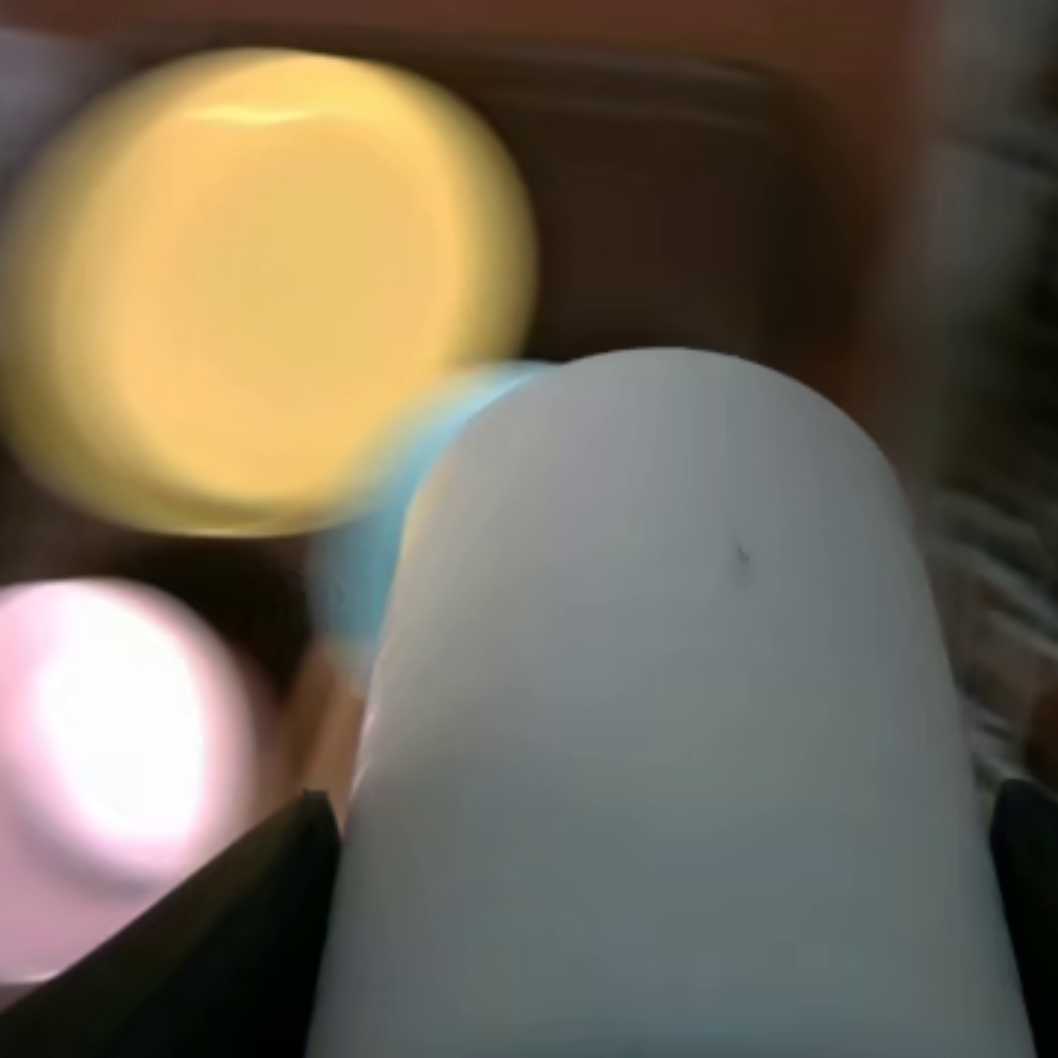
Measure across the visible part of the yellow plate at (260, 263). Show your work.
Actual span ≈ 21.0 cm
Edge pixels: (39, 471), (448, 95)
Span in pixels = √((448 - 39)² + (471 - 95)²) = 556 px
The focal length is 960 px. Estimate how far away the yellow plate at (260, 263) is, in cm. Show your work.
Distance from the camera = focal length · actual span / span in pixels = 960 · 21.0 / 556 = 36.3 cm
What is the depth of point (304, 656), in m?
0.335
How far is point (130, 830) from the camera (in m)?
0.328
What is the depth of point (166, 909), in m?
0.069
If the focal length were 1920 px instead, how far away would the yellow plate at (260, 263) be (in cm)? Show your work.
Distance from the camera = focal length · actual span / span in pixels = 1920 · 21.0 / 556 = 72.5 cm
